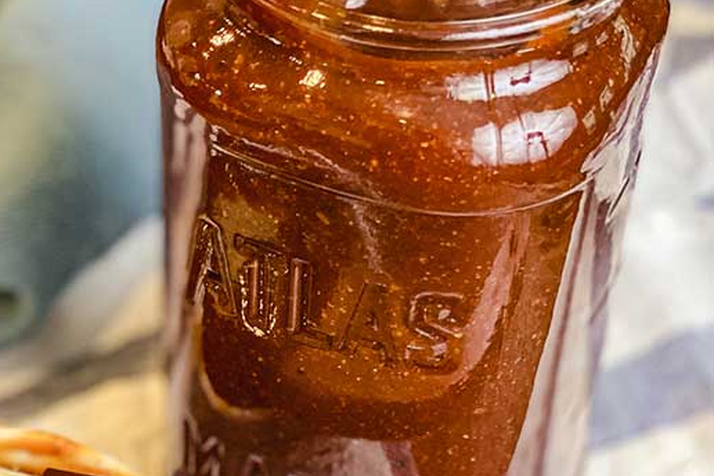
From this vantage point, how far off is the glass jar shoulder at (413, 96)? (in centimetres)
45.0 cm
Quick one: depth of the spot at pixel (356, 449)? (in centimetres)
50.1 cm
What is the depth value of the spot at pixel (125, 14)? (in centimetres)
63.1 cm
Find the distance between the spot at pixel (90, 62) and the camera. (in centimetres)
61.9 cm
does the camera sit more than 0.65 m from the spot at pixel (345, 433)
no
